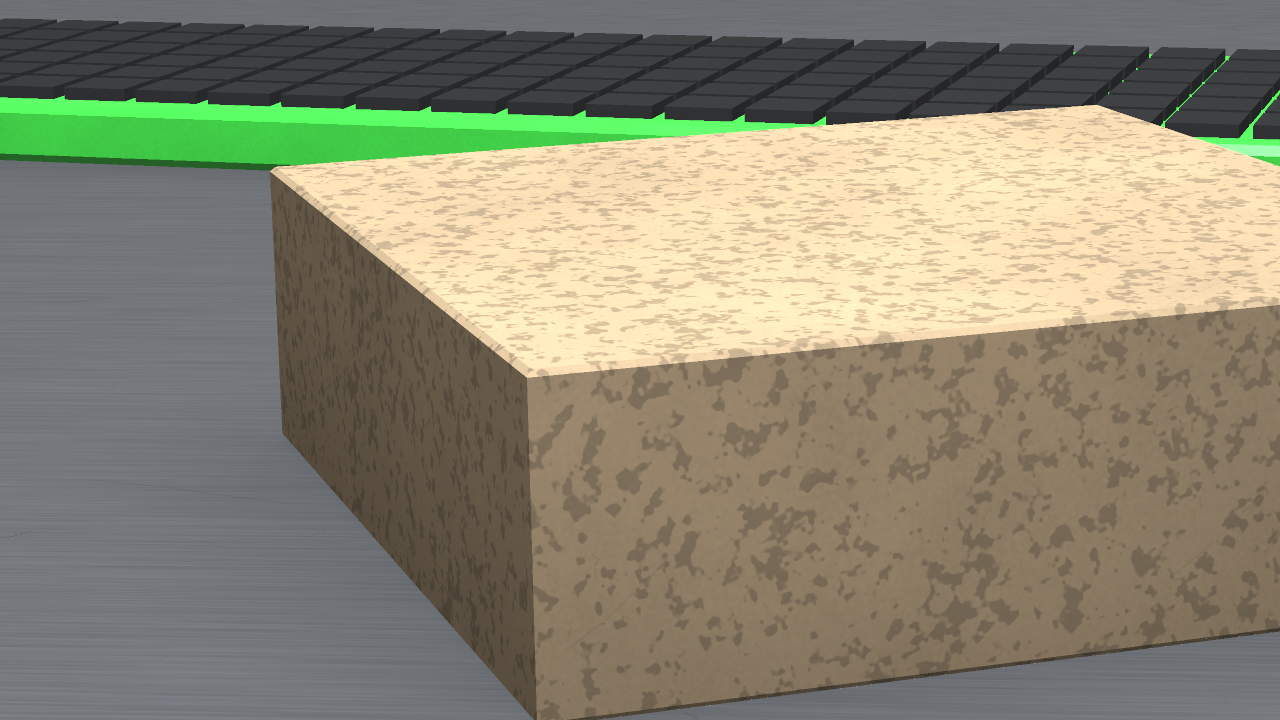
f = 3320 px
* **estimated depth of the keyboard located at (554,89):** 783 millimetres
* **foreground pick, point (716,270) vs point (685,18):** Point (716,270)
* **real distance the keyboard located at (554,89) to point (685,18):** 247 millimetres
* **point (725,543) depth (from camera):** 407 millimetres
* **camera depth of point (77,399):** 571 millimetres
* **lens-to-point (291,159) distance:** 777 millimetres
